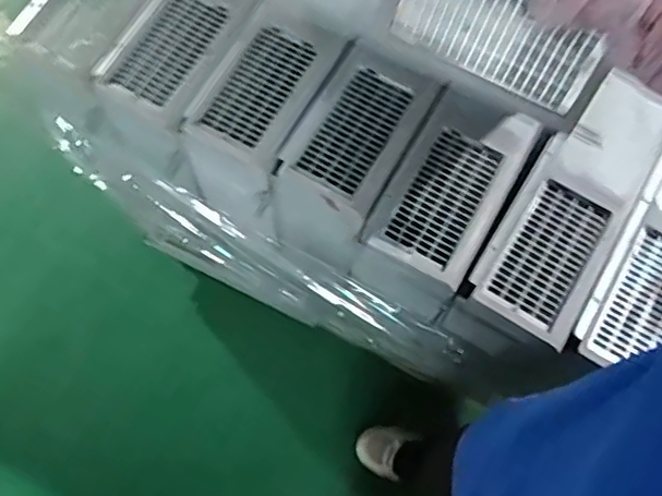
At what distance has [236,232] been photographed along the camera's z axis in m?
0.805

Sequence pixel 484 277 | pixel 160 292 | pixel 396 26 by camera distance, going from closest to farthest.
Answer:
pixel 396 26, pixel 484 277, pixel 160 292

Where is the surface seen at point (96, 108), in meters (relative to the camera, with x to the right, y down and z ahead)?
(-0.286, -0.170, 0.808)

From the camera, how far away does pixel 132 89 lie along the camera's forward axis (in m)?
0.743

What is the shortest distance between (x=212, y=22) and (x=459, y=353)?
49.3cm

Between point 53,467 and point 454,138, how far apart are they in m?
1.115

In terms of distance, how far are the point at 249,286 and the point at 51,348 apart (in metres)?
0.897

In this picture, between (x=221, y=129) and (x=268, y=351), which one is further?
(x=268, y=351)

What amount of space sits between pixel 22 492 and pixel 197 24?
119.0 centimetres

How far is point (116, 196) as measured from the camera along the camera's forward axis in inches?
35.88

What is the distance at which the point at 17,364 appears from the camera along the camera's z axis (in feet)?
5.141

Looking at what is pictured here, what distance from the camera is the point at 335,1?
0.553 m

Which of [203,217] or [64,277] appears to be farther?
[64,277]

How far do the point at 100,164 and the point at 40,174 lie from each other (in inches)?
30.38

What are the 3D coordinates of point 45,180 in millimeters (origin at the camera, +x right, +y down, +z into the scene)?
(-669, -158, 1548)

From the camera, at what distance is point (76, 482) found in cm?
136.9

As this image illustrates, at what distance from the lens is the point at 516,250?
698 millimetres

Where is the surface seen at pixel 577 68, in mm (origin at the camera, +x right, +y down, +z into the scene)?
(183, -133, 494)

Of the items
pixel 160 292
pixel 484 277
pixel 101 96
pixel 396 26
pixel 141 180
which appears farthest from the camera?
pixel 160 292

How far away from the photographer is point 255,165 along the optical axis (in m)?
0.725

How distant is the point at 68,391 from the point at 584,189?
1.325 meters

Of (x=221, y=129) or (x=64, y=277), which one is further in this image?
(x=64, y=277)

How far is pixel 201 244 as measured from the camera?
88.1 centimetres
